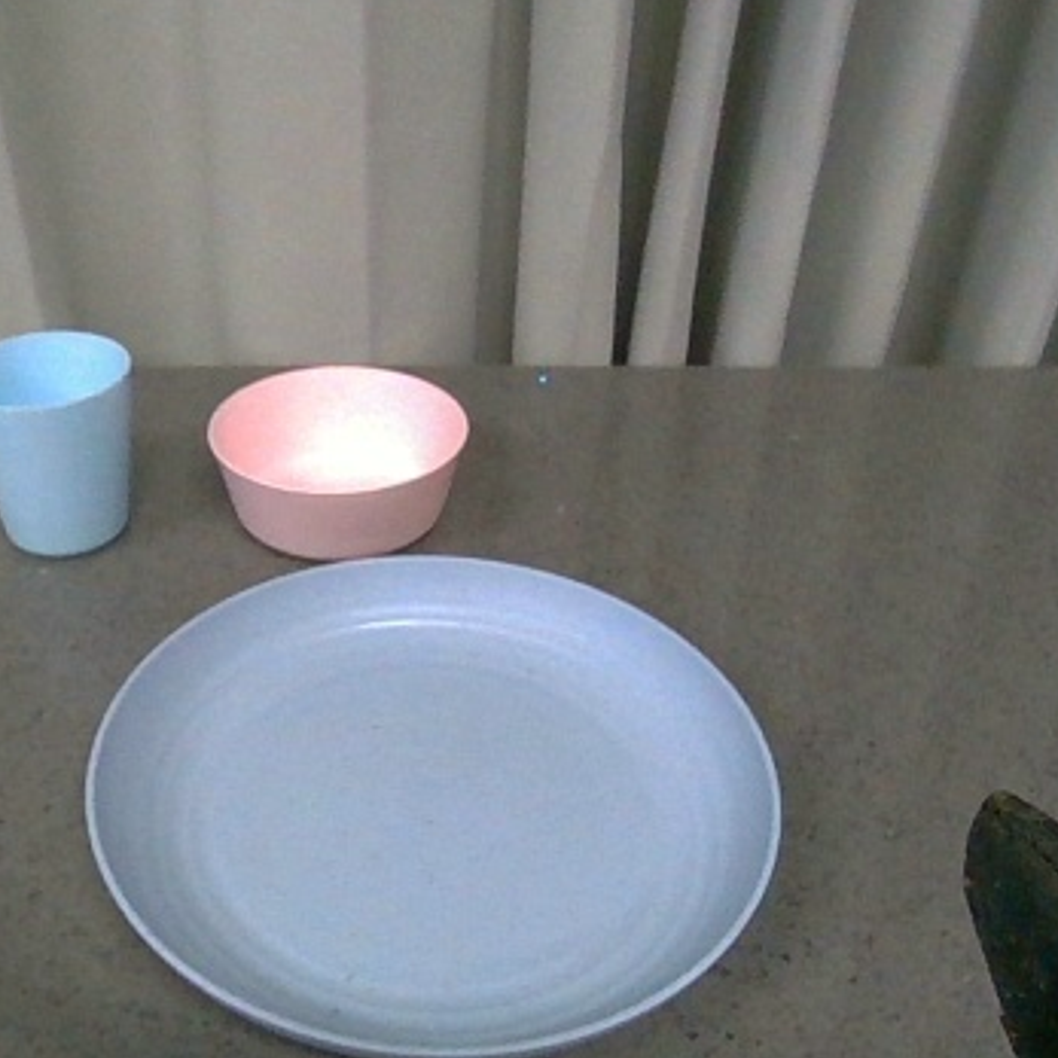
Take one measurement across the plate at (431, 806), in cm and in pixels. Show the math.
Actual size ≈ 22.0 cm
Opposite edges: (86, 811), (779, 811)
Apparent size = 779 - 86 = 693 px
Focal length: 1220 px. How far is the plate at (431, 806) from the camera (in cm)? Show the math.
Distance = focal length * actual size / apparent size = 1220 * 22.0 / 693 = 38.7 cm
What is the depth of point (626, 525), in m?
0.582
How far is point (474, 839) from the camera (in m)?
0.402
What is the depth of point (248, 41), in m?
0.624
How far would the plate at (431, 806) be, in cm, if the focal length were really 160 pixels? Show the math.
Distance = focal length * actual size / apparent size = 160 * 22.0 / 693 = 5.1 cm
